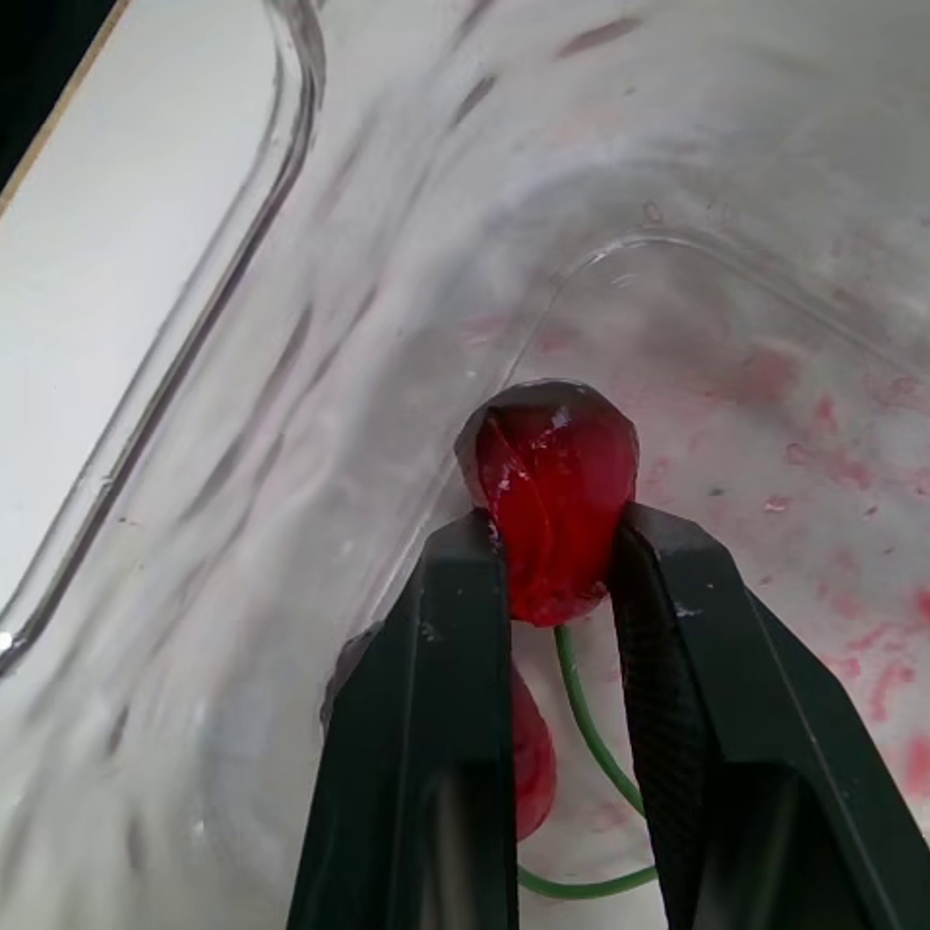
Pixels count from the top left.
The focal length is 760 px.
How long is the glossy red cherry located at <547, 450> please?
Judging from the image, the glossy red cherry located at <547, 450> is about 0.030 m long.
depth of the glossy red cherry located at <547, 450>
The glossy red cherry located at <547, 450> has a depth from the camera of 0.092 m.
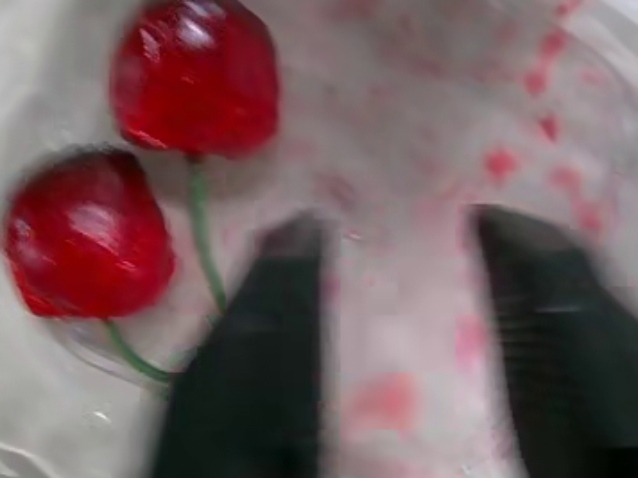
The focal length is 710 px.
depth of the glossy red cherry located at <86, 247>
The glossy red cherry located at <86, 247> has a depth from the camera of 0.112 m.
